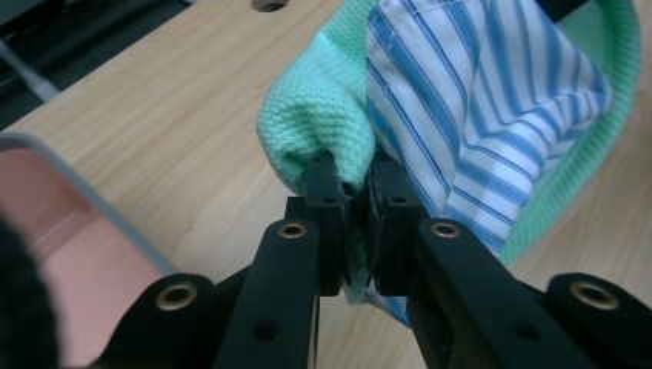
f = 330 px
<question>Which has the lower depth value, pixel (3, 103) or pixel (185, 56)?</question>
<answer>Pixel (185, 56).</answer>
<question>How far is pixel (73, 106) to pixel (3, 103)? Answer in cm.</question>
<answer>150.4 cm.</answer>
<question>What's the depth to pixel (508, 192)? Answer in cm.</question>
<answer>10.6 cm.</answer>
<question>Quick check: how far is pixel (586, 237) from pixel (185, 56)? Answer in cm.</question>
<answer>41.9 cm.</answer>
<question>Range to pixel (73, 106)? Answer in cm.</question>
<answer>35.1 cm.</answer>
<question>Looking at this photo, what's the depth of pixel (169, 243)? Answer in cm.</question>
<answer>26.1 cm.</answer>
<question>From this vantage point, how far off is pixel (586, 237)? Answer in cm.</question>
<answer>23.8 cm.</answer>
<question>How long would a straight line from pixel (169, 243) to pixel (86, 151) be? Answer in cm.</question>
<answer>14.3 cm.</answer>
